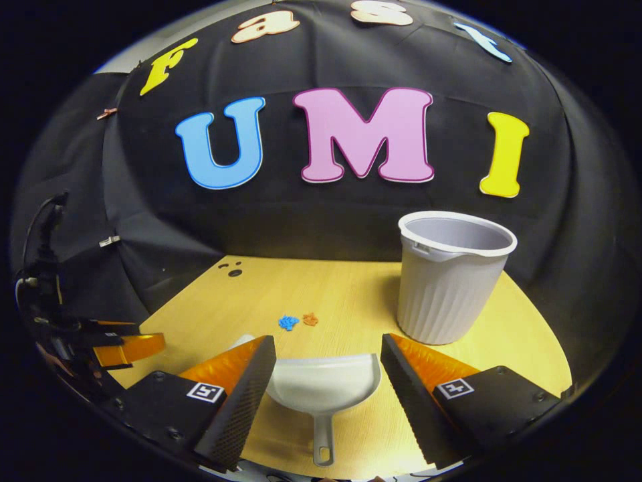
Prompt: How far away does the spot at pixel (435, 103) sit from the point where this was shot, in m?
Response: 0.416 m

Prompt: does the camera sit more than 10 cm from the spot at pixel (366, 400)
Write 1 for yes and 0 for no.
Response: 1

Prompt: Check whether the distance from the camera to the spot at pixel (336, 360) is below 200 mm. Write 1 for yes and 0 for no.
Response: 0

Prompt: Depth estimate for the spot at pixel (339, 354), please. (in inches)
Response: 14.9 in

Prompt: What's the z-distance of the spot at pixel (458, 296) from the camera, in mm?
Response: 287 mm

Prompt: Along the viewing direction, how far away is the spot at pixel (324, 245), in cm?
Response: 72.3 cm

